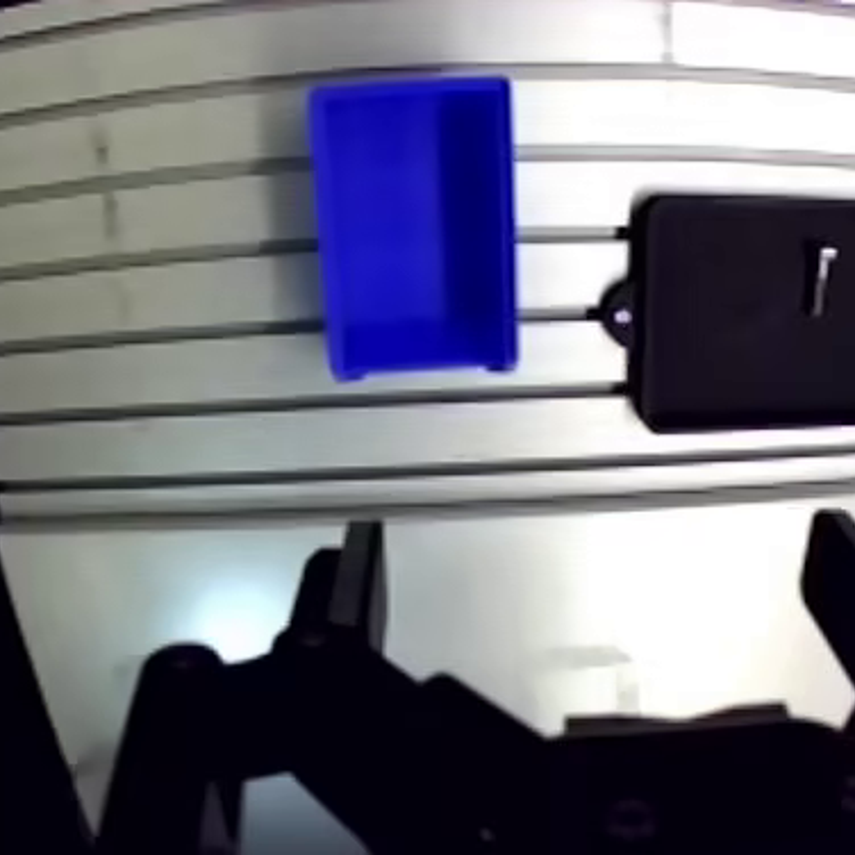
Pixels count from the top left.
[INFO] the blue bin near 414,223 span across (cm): 10.2
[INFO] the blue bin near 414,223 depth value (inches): 19.9
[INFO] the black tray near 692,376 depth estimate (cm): 54.0
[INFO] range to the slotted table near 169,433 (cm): 55.1
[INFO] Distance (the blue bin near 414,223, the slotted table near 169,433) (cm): 20.8
